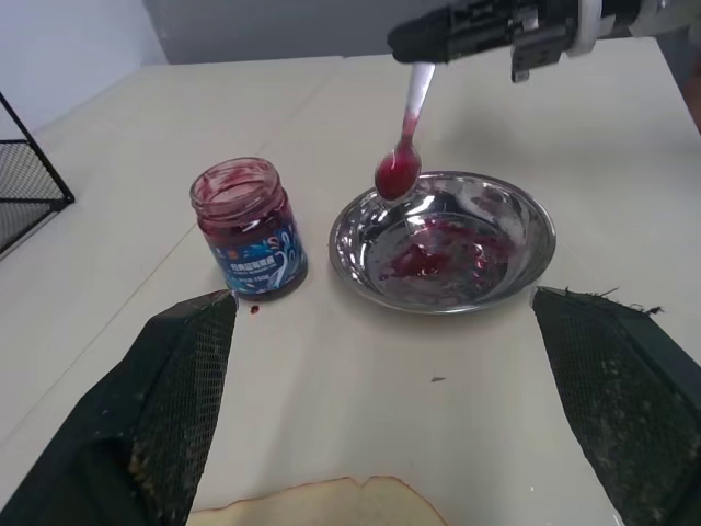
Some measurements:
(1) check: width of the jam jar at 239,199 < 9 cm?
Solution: yes
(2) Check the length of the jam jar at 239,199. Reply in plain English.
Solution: At full length, the jam jar at 239,199 measures close to 8.9 cm.
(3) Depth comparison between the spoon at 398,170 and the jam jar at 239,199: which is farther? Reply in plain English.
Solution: Between the spoon at 398,170 and the jam jar at 239,199, the object deeper in the scene is the spoon.
